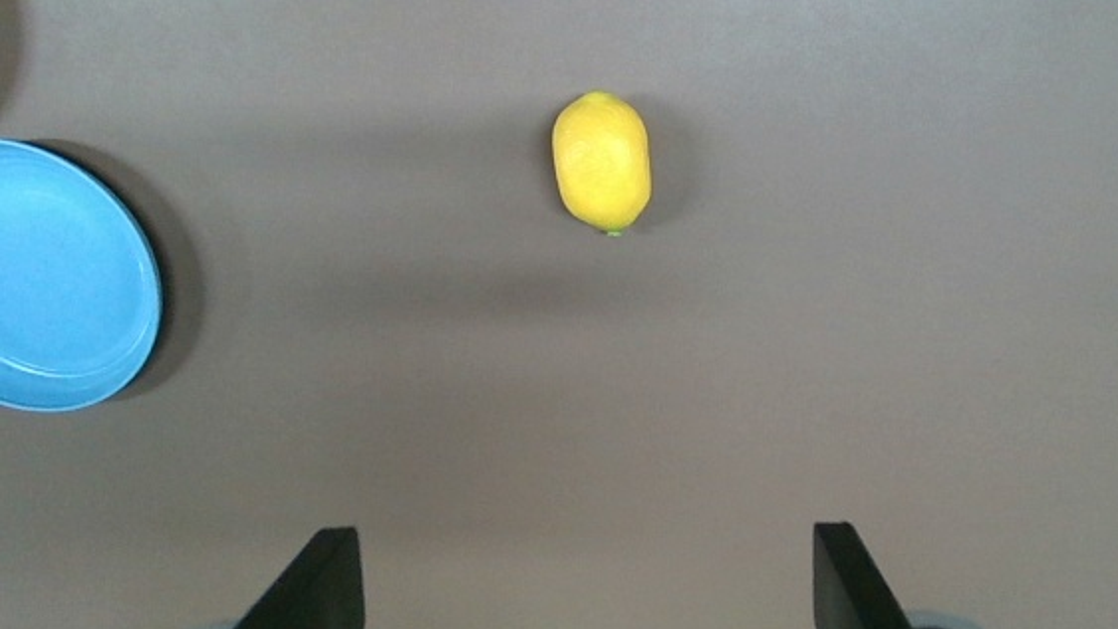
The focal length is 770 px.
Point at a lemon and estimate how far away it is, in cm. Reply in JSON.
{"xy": [598, 133], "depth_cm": 45.2}
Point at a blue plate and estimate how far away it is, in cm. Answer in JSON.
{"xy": [82, 296], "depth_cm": 53.8}
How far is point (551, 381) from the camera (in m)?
0.552
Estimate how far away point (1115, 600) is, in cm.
57.9
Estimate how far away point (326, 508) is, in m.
0.590
